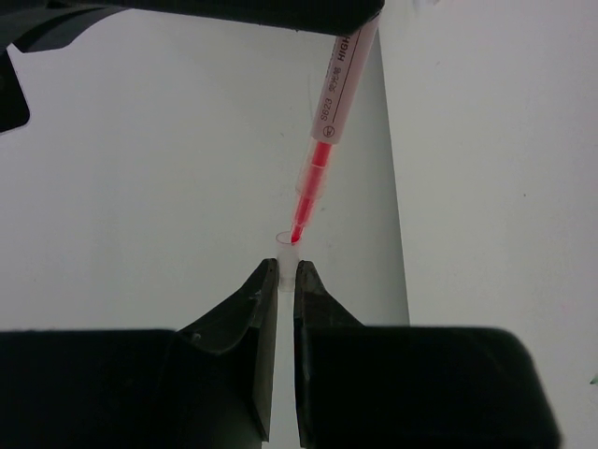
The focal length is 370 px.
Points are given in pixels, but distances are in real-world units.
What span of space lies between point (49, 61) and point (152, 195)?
1.133 feet

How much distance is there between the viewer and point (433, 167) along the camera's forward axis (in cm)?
53.5

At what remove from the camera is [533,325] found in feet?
1.12

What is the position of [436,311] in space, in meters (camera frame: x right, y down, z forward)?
(0.202, 0.121, 0.542)

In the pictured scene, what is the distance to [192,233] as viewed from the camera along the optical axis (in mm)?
708

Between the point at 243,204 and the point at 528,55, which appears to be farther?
the point at 243,204

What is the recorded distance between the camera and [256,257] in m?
0.72

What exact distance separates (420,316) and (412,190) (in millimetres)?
211

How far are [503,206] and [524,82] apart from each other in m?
0.12

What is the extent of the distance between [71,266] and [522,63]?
0.75m

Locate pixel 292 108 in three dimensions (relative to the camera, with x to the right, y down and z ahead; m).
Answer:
(-0.018, -0.257, 0.772)

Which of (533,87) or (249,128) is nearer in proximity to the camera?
(533,87)

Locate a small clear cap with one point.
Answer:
(287,251)

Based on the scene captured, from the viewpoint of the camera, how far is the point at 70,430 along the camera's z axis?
0.03 meters

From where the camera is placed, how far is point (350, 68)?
10.1cm

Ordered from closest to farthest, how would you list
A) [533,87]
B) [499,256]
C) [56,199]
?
[533,87], [499,256], [56,199]

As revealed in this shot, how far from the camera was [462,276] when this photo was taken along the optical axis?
46.5 cm

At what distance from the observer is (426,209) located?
566 mm
